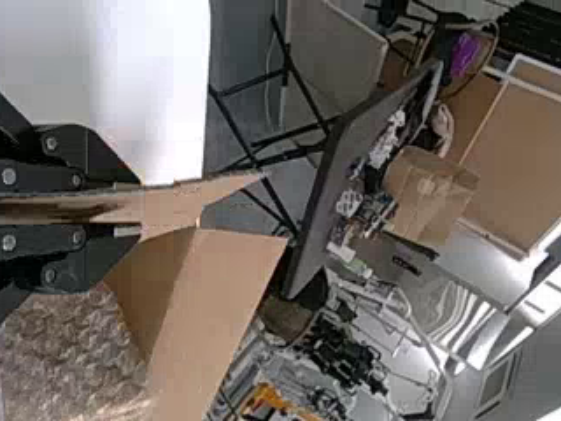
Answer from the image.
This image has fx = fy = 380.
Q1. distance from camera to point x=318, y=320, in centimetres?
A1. 293.6 cm.

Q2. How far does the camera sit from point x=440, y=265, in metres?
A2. 4.156 m.

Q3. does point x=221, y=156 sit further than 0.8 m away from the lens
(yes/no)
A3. Yes.

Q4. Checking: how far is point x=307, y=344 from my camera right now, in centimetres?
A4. 313.3 cm.

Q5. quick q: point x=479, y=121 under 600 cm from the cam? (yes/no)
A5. Yes.

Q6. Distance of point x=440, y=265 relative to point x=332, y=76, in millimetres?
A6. 3222 mm.

